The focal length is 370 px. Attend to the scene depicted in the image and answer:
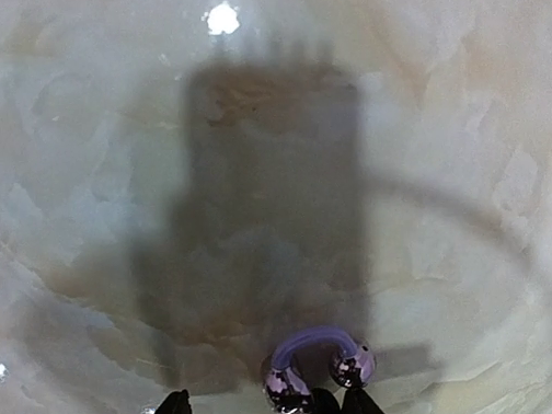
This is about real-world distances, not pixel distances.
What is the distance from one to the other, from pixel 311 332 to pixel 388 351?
2.5cm

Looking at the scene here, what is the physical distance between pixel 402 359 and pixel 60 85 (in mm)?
115

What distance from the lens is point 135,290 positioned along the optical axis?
3.38 inches

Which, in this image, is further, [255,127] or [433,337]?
[433,337]

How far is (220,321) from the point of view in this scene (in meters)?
0.090

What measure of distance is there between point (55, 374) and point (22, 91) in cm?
8.3

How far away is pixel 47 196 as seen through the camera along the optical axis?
0.076 m

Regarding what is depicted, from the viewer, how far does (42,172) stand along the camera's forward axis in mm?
75

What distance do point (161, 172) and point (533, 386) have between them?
156 millimetres

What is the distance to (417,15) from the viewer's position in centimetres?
7.0

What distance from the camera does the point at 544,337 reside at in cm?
10.6

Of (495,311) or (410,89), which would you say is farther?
(495,311)

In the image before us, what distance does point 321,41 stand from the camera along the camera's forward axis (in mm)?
71

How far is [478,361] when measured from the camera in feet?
0.343

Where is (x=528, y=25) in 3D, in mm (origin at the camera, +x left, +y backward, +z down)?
(-64, -72, -46)

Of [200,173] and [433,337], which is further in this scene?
[433,337]

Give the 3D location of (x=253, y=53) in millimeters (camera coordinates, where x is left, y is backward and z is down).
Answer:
(4, -71, -31)

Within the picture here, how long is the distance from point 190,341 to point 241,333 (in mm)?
14

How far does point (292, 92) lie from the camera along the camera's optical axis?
0.243 feet

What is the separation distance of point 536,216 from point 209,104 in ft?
0.300

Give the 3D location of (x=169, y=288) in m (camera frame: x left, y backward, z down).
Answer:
(0.026, -0.086, 0.020)
